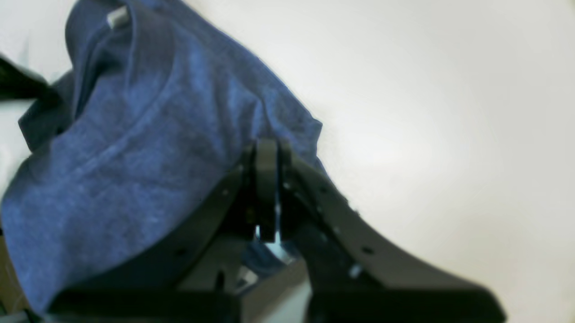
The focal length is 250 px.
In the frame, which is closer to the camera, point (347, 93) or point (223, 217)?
point (223, 217)

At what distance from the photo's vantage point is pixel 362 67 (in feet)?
0.532

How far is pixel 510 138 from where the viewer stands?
0.141 meters

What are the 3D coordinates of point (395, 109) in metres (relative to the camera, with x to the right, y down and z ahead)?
(0.068, -0.033, 0.156)

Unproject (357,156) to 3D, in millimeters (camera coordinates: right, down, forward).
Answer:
(44, -3, 157)

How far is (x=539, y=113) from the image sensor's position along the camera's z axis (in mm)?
140

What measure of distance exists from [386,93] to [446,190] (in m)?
0.069

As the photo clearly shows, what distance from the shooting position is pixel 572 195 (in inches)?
5.23

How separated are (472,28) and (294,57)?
11.4 centimetres

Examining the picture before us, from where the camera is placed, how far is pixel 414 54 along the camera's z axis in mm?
157

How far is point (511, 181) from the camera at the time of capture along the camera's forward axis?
139 mm

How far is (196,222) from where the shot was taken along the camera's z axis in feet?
0.221

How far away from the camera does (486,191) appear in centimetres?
14.2

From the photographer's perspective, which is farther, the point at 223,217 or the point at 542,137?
the point at 542,137

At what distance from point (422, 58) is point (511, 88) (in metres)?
0.053

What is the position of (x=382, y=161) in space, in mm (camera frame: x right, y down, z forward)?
(59, 0, 154)

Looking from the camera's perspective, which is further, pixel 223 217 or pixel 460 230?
pixel 460 230

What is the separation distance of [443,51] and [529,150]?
0.250ft

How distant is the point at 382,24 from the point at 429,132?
78 millimetres

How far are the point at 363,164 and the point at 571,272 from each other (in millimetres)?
125

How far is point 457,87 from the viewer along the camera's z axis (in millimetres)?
150
